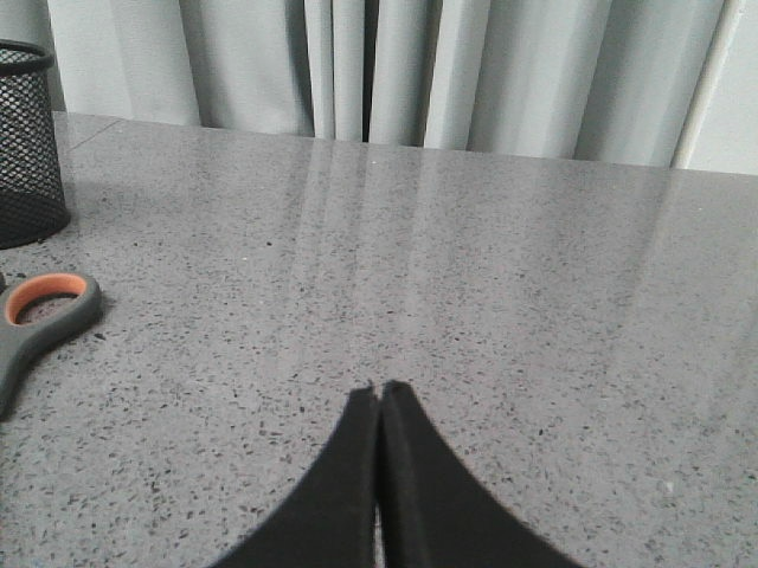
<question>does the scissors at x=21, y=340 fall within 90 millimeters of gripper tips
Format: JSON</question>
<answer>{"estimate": false}</answer>
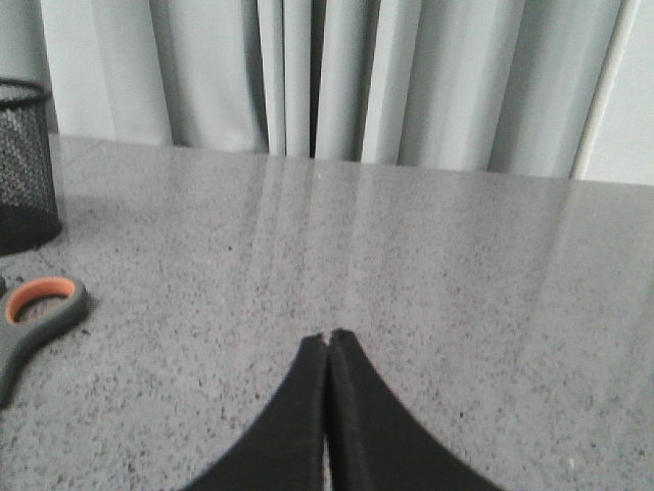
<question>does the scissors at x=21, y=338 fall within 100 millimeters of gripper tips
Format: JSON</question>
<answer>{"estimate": false}</answer>
